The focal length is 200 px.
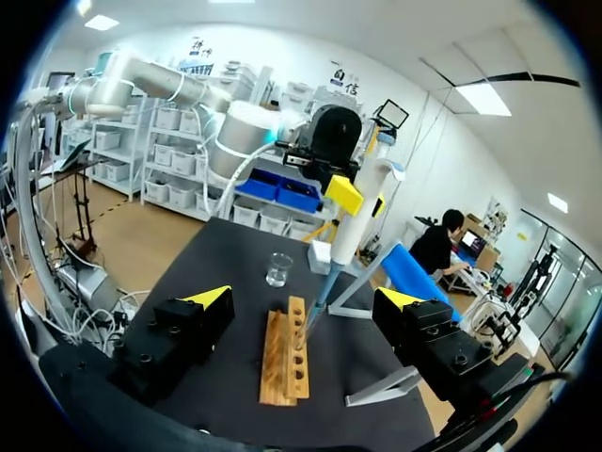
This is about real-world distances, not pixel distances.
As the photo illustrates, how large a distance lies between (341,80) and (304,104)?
79.0 cm

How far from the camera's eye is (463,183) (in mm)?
2565

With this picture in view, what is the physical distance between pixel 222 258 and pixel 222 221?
0.254 meters

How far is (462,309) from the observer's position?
2088 millimetres

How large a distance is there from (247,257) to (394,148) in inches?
95.34

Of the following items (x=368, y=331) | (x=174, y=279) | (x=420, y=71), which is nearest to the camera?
(x=174, y=279)

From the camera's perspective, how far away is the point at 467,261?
1487mm

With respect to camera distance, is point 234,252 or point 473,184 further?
point 473,184

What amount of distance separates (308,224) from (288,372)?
2118 millimetres

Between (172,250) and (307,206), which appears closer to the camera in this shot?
(172,250)

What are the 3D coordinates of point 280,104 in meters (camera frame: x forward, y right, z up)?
(1.716, -0.240, 1.131)

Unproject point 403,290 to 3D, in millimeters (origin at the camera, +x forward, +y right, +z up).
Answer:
(349, 198, -142)

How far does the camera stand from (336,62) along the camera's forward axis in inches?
73.78

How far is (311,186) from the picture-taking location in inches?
95.98

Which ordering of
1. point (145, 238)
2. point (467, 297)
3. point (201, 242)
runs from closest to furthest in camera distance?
point (201, 242), point (145, 238), point (467, 297)

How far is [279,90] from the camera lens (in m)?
1.996

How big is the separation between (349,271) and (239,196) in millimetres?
1834

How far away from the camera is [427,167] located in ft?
8.025

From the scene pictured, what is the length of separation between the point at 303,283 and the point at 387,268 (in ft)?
0.945

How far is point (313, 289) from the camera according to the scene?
0.609 m

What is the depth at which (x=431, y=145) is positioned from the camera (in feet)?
7.631

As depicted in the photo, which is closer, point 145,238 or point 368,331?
point 368,331

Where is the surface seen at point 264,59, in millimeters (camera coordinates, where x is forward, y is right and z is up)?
(1814, -495, 1962)
